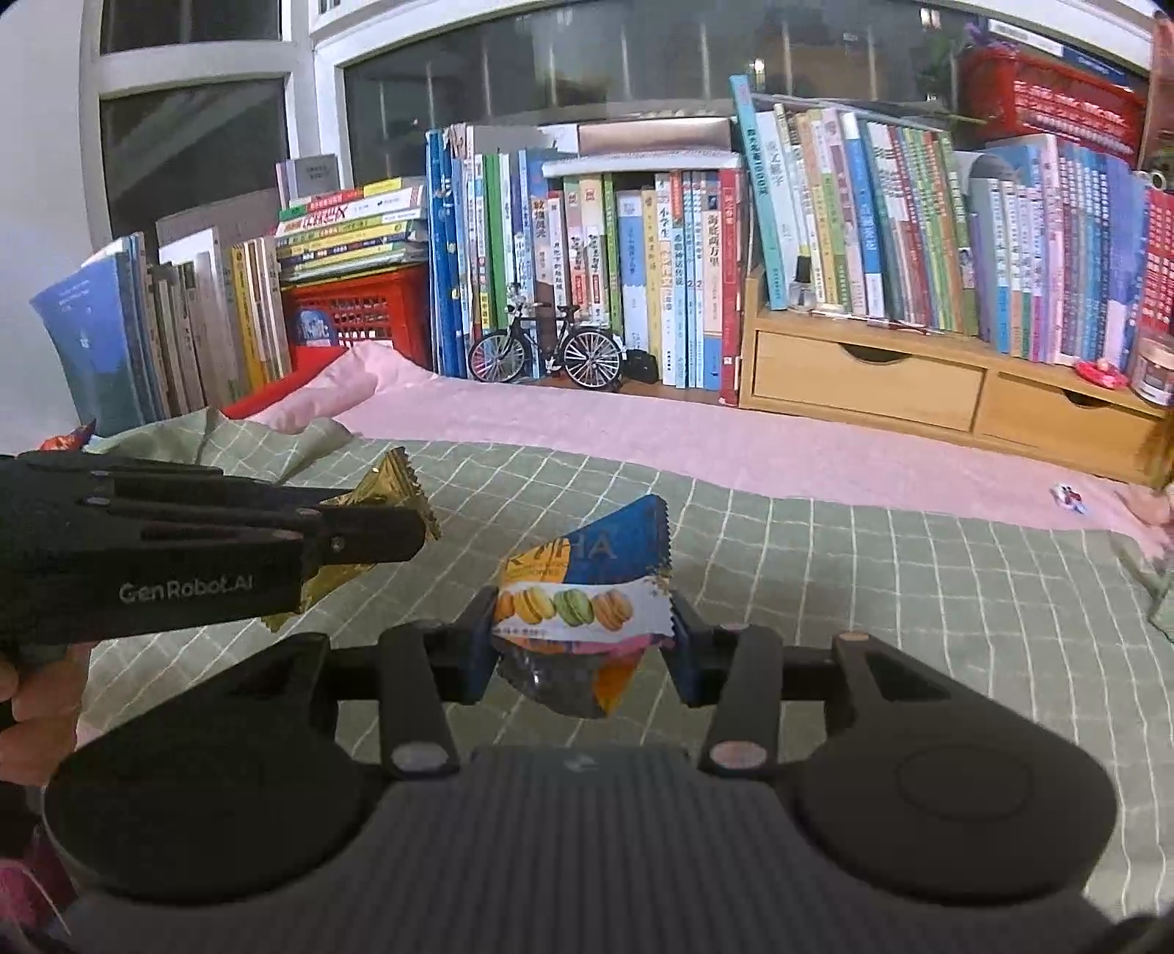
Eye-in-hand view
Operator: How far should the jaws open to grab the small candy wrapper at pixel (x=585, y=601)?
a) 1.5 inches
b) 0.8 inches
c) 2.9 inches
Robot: a
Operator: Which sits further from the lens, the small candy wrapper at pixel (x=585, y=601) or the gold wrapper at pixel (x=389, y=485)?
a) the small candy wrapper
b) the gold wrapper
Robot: b
